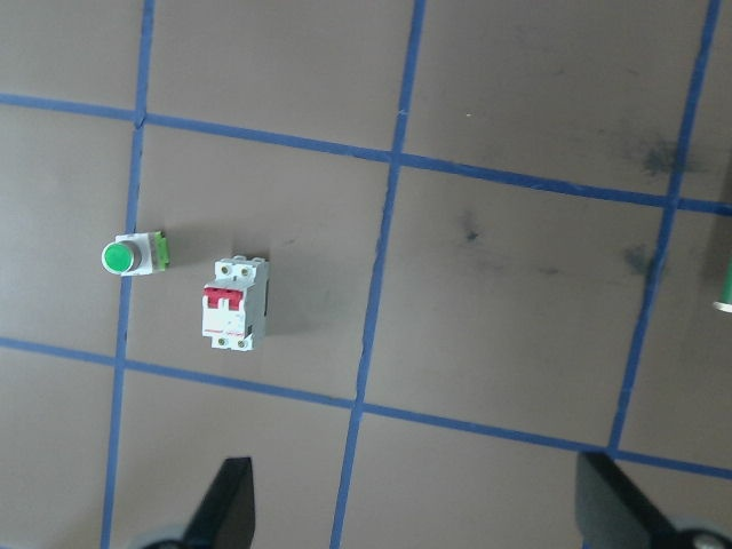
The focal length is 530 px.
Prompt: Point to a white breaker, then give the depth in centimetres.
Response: column 237, row 304, 43.2 cm

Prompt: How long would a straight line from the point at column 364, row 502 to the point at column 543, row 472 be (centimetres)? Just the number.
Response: 17.6

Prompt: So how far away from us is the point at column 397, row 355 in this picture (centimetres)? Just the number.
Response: 49.8

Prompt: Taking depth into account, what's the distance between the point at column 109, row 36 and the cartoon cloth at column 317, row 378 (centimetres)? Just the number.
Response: not visible

